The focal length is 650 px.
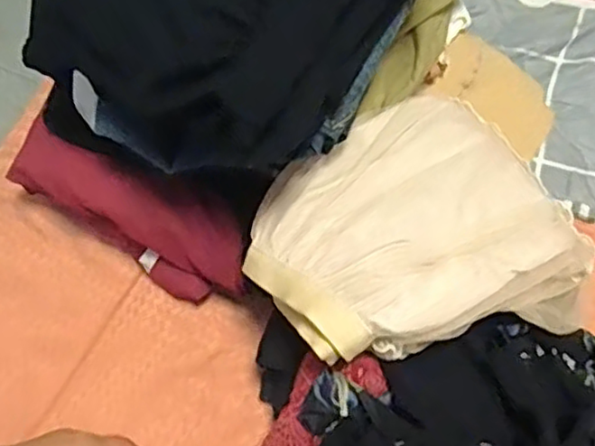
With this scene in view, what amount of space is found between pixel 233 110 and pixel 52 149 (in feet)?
1.045

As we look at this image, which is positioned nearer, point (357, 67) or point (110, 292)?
point (357, 67)

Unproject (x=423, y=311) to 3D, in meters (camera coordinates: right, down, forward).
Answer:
(0.096, 0.068, 0.502)

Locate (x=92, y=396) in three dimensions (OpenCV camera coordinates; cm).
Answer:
(-22.2, 18.8, 70.8)

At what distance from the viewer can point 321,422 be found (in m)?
0.547

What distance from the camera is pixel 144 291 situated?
740 millimetres

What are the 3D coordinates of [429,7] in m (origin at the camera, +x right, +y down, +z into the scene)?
(0.126, -0.206, 0.622)

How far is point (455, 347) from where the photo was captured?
1.748 ft

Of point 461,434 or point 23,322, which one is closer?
point 461,434

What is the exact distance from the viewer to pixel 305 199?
576 millimetres

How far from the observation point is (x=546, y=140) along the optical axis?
2.486ft

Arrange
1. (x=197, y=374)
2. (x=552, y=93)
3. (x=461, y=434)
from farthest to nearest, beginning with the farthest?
(x=552, y=93) > (x=197, y=374) > (x=461, y=434)

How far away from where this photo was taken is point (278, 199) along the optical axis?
0.585 metres

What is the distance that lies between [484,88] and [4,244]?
1.891 feet

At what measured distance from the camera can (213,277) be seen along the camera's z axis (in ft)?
2.265

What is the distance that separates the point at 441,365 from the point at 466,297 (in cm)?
6.2

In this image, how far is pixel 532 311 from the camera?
56.0 centimetres

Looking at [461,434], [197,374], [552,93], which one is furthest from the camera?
[552,93]

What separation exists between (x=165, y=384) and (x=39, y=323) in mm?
159

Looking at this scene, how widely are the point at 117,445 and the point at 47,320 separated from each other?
11.36 inches

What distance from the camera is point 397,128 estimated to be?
59.7cm

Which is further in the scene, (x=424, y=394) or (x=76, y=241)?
(x=76, y=241)

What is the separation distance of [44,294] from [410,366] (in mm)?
427
